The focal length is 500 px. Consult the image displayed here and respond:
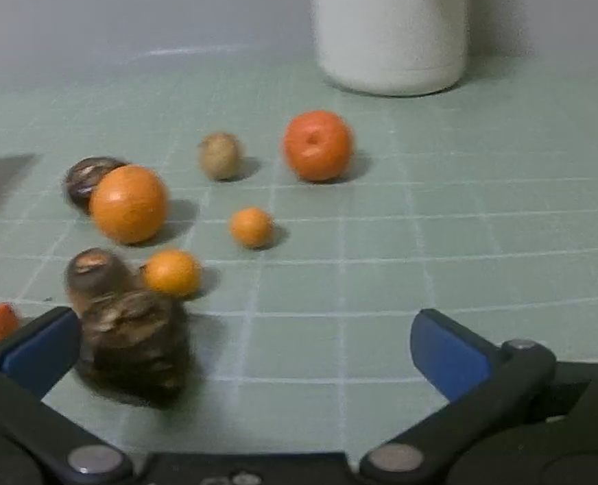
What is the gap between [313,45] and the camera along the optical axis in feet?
1.552

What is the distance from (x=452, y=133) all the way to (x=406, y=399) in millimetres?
209

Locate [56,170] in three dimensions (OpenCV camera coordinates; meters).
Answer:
(-0.160, -0.046, 0.308)

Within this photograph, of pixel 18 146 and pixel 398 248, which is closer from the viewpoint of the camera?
pixel 398 248

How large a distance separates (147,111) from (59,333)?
303mm

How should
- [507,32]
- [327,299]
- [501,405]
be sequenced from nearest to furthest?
[501,405]
[327,299]
[507,32]

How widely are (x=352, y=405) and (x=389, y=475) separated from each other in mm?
105

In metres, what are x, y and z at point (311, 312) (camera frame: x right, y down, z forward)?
(0.005, 0.027, 0.196)

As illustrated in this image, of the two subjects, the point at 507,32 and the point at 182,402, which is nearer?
the point at 182,402

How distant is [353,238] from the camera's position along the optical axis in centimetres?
23.2

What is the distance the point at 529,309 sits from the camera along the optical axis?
18.8 centimetres

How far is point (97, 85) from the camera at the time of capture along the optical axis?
44.8cm

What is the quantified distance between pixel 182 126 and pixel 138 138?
3.3 centimetres

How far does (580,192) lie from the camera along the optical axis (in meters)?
0.251

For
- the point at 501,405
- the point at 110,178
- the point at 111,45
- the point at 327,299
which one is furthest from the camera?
the point at 111,45

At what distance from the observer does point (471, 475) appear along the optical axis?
0.055m

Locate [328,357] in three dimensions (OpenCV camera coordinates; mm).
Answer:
(11, 41, 176)

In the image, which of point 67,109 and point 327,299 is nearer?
point 327,299

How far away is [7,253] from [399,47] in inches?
11.43

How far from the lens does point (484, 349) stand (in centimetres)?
10.0

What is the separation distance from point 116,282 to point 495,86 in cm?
33.5

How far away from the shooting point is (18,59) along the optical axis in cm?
49.9

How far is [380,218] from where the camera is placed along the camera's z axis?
0.245 meters
